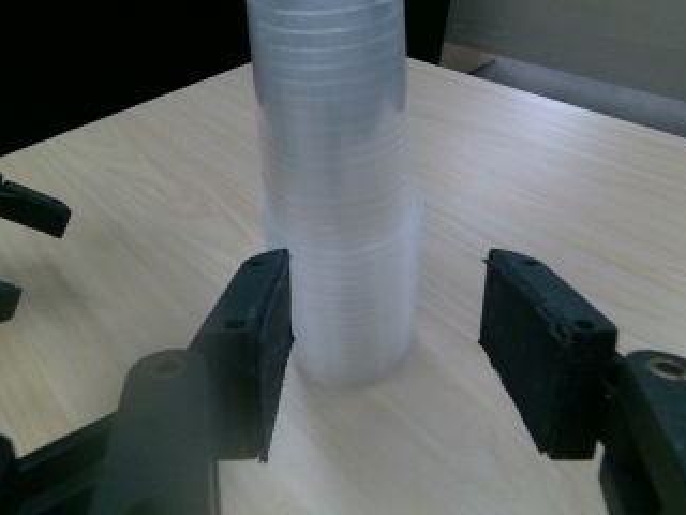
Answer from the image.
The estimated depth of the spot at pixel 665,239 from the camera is 31.2 cm.
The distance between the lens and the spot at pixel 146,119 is 49.9 cm.
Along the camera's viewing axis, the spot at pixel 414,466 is 21.2 cm out.
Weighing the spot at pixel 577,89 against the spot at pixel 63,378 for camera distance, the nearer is the spot at pixel 63,378.
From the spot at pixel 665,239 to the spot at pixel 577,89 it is 154.2 cm.
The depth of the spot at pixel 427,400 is 23.6 cm.
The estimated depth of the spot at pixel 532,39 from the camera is 160.6 cm.
